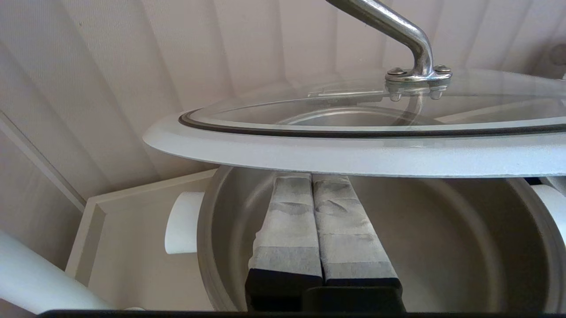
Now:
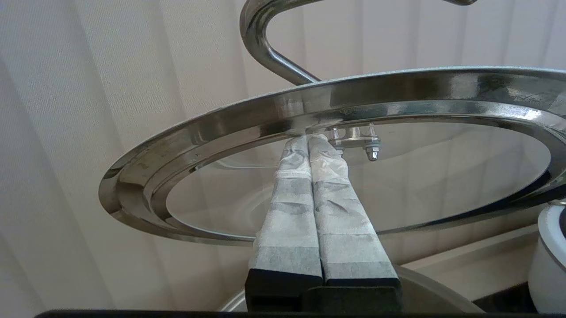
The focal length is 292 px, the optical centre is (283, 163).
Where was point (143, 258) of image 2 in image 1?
[164, 109]
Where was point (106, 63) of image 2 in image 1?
out of view
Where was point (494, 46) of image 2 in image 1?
out of view
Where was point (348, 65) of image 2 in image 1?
out of view
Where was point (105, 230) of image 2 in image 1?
[125, 78]
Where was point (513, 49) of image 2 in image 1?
out of view
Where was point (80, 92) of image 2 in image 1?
out of view
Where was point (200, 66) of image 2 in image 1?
out of view
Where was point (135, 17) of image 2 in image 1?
out of view
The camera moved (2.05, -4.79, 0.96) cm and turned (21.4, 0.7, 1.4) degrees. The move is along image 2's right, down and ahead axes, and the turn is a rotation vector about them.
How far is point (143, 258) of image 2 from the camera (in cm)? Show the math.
Same point in image 1: (164, 109)
Lens distortion: small
Without the rotation = (164, 109) rotated by (-21.4, -0.7, -1.4) degrees = (159, 222)
Disparity in y = 222 - 258 = -36 px
Pixels from centre = 222 - 163 = 59 px
Depth = (focal length * move down - pixels from centre * move ahead) / disparity = (292 * (-4.79) - 59 * 0.96) / (-36) = (-1398.68 - 56.64) / (-36) = -1455.32 / (-36) = 40.4 cm
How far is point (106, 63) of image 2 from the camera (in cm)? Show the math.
Same point in image 1: out of view, so can't triangulate
Depth: about 31.7 cm
